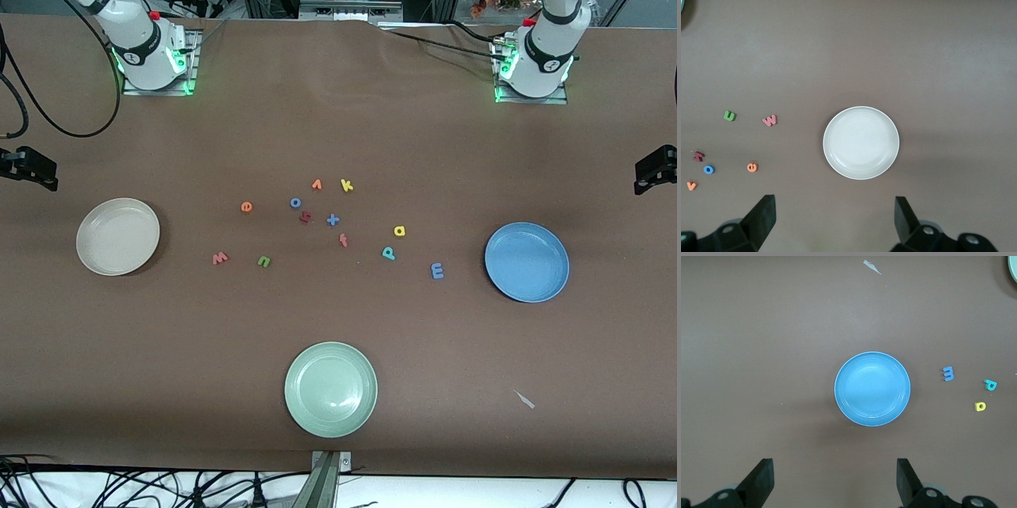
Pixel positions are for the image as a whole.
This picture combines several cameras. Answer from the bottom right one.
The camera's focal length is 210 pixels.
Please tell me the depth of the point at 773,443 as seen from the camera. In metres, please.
I'd estimate 0.59 m.

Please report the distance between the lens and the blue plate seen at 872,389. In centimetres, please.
Somewhere near 56 cm.

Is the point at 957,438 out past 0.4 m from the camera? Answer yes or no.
yes

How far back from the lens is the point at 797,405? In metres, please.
The depth is 0.57 m.

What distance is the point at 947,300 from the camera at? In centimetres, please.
I'd say 54 cm.

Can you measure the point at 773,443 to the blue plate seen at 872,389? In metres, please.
0.32 m

